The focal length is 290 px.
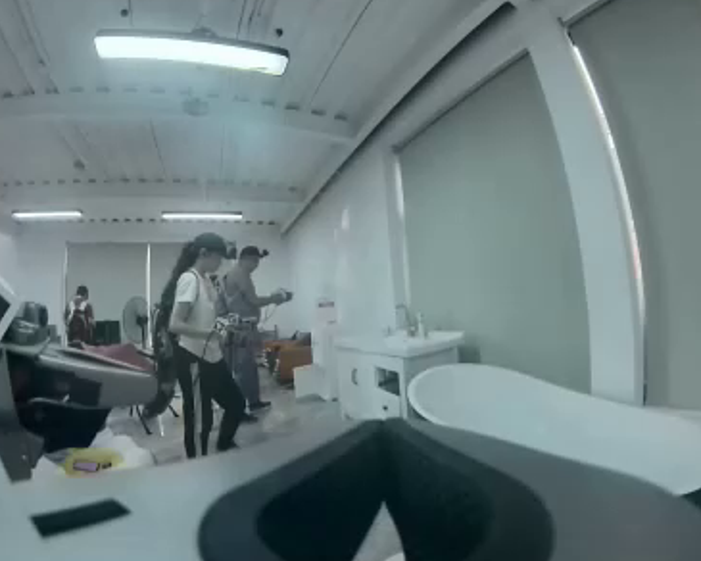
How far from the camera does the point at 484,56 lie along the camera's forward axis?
1.477 metres

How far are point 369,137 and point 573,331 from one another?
257.5 cm

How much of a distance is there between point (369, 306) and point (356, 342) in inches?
30.70

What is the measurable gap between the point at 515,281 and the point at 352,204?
209.7 centimetres

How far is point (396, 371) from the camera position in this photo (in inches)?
64.37

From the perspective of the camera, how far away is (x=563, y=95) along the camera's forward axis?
1097mm

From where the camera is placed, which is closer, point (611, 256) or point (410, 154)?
point (611, 256)

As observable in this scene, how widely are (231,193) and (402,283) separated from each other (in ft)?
9.691

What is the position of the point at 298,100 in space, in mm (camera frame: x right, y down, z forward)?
(-505, -1641, 2406)

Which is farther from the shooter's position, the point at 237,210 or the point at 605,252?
the point at 237,210

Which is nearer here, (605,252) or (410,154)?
(605,252)

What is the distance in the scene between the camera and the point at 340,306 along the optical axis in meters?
3.514

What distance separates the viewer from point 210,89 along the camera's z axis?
6.889ft

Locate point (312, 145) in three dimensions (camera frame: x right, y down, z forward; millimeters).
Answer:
(-469, -1576, 3200)

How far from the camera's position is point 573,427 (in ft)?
3.308

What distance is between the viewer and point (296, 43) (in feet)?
5.752

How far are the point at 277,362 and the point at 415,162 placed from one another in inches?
122.79

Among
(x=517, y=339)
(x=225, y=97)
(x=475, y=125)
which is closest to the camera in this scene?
(x=517, y=339)

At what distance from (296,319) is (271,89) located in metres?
3.811

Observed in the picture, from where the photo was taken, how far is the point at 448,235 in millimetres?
2101

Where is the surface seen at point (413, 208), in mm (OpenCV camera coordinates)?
(559, -645, 2486)

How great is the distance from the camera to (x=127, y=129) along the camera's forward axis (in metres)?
2.428

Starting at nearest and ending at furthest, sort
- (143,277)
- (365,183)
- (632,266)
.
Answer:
1. (632,266)
2. (365,183)
3. (143,277)
